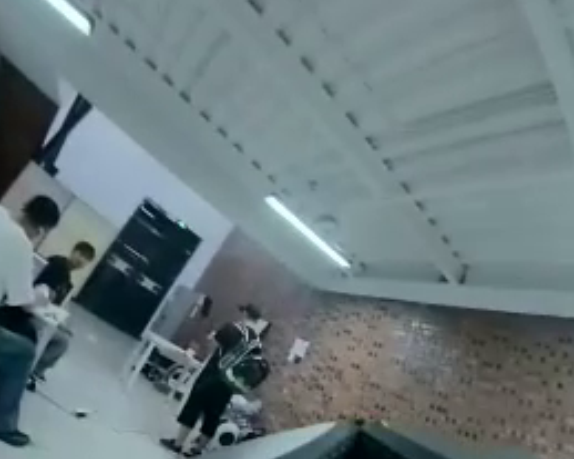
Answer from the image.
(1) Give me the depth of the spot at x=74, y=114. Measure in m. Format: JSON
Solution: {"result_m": 5.7}
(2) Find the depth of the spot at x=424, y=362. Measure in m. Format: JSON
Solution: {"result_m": 2.9}
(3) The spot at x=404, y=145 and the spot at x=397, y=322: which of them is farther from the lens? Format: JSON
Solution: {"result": "spot at x=397, y=322"}
